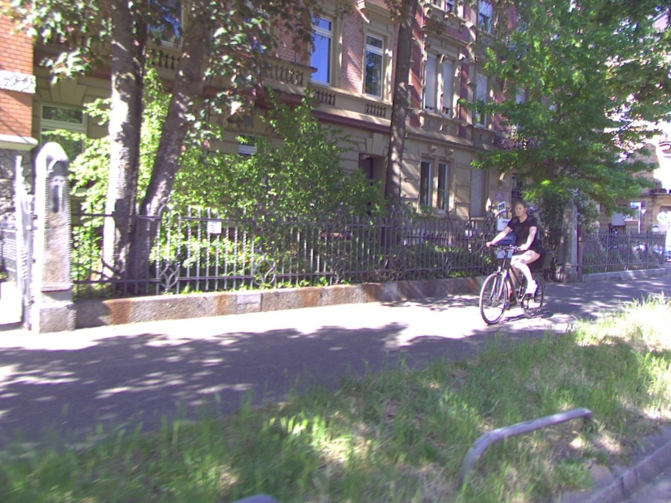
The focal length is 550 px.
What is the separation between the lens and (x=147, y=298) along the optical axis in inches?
252

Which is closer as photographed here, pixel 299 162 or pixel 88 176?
pixel 88 176

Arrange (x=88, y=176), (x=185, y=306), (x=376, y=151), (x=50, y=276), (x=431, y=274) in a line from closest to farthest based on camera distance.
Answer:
(x=50, y=276) < (x=185, y=306) < (x=88, y=176) < (x=431, y=274) < (x=376, y=151)

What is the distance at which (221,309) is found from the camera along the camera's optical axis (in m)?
7.16

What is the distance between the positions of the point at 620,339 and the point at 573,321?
544 millimetres

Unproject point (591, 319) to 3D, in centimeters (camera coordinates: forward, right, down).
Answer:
(785, 350, 90)

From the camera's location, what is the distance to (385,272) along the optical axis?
32.3 ft

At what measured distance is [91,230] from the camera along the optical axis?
607 cm

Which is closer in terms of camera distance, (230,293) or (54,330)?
(54,330)

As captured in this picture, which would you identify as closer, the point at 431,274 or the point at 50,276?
the point at 50,276

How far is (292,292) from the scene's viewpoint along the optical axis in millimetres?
7953

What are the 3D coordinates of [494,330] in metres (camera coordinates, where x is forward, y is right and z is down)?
(7.36, 2.06, 0.99)

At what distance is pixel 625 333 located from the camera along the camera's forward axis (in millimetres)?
7401

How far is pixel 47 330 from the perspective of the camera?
5538mm

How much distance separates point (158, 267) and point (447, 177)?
611 inches

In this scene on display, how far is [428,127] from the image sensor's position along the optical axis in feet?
63.2

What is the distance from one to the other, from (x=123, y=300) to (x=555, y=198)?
1265 cm

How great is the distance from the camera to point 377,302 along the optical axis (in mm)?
8939

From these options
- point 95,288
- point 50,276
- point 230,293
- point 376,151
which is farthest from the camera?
point 376,151

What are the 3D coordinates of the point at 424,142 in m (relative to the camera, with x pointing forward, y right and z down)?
(19.23, 3.06, -3.64)

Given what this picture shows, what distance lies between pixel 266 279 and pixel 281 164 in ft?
15.2

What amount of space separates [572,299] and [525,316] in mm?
2585

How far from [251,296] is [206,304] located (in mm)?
710
